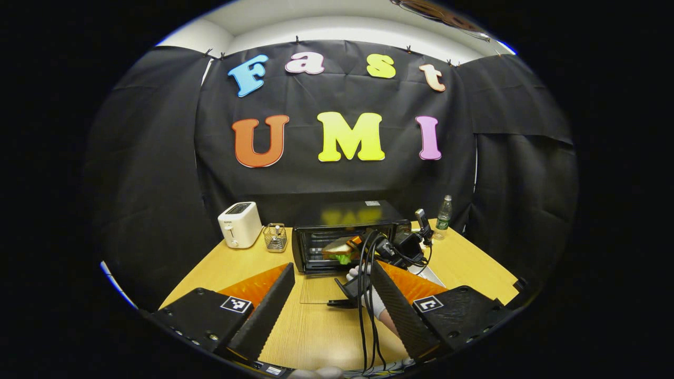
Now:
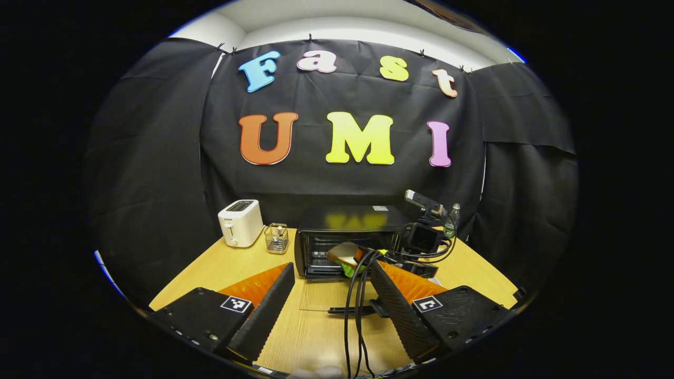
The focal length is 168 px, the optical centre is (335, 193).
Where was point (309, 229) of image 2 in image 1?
[305, 226]
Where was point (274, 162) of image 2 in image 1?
[268, 164]
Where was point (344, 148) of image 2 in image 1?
[335, 146]
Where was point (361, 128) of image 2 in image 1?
[351, 127]
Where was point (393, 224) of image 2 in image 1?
[387, 218]
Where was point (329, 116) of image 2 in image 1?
[319, 116]
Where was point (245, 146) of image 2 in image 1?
[239, 150]
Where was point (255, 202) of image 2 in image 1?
[252, 204]
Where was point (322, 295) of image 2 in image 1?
[322, 289]
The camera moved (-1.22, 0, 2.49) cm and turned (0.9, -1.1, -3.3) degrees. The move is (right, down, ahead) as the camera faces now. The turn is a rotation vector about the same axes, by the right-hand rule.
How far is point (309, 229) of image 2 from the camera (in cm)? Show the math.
Match in image 1: (305, 226)
Lens distortion: small
Without the rotation = (305, 226) rotated by (-0.9, 1.1, 3.3) degrees = (306, 227)
Shift in x = 306 - 309 = -3 px, too small to triangulate
Depth ≈ 37.4 cm
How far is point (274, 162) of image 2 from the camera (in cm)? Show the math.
Match in image 1: (268, 164)
Lens distortion: too large to triangulate
Depth ≈ 72.8 cm
